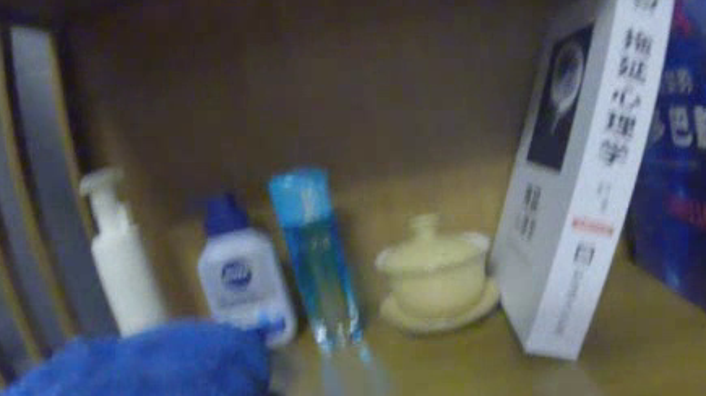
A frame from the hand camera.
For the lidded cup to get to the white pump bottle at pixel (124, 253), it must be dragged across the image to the left.
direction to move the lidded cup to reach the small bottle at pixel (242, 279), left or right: left
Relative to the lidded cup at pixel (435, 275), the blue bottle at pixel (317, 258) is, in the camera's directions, 0.082 m left, 0.013 m up and 0.022 m forward.
